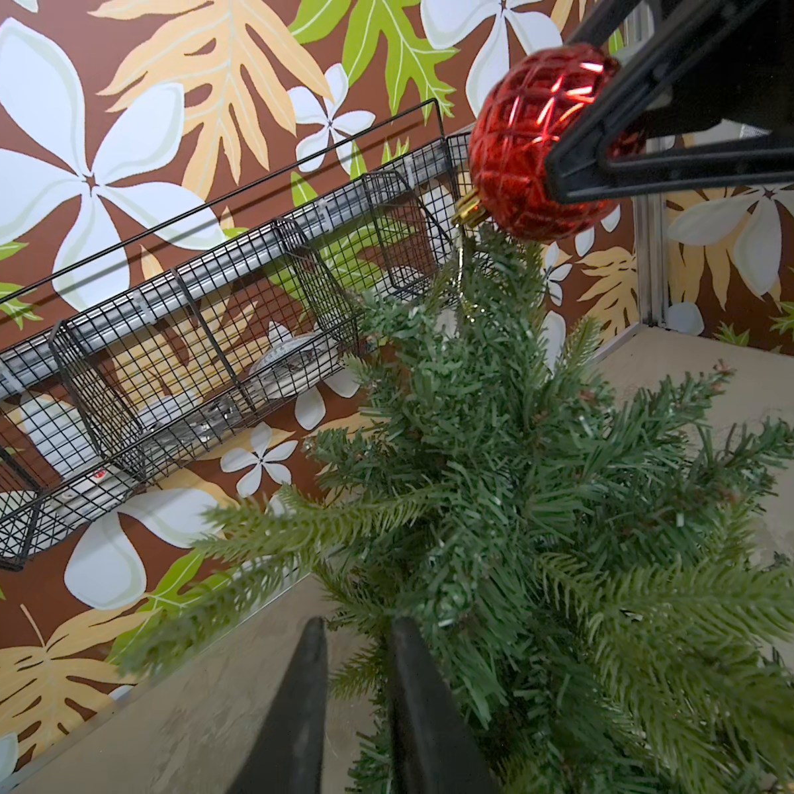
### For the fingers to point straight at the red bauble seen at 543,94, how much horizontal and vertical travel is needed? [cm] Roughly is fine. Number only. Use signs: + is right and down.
(5, -10)

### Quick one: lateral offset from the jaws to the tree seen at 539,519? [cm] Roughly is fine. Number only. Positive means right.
8

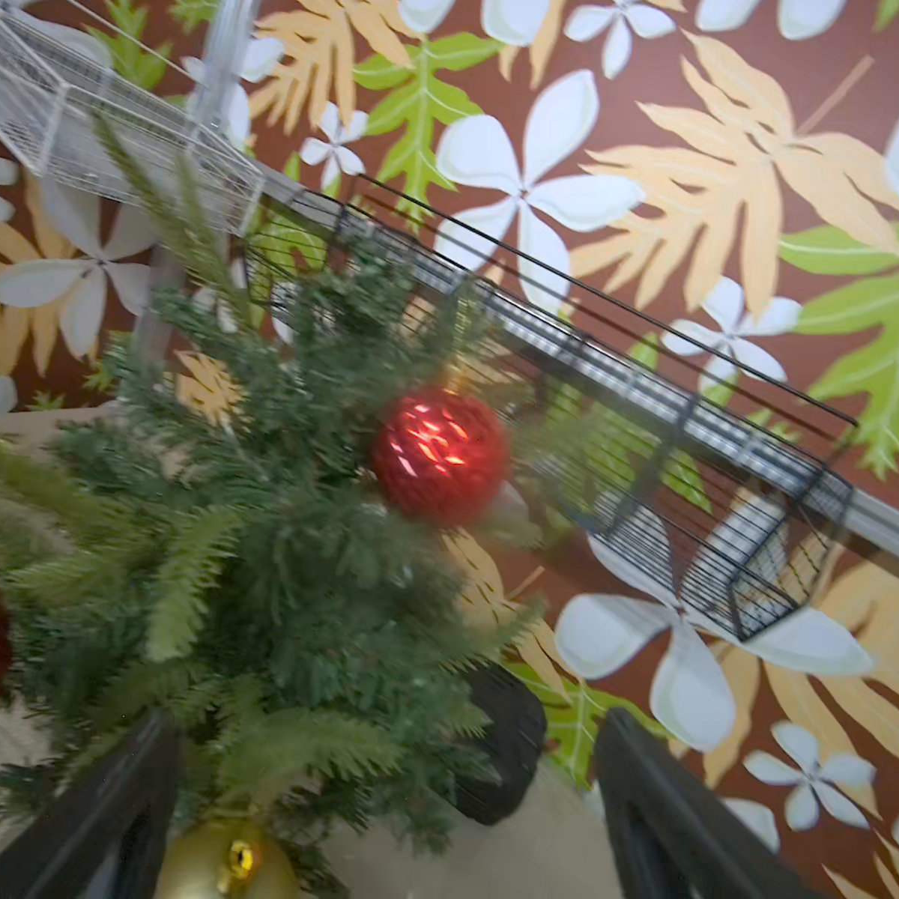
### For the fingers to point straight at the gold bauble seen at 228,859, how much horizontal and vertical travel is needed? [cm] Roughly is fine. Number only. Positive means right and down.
(-5, 9)

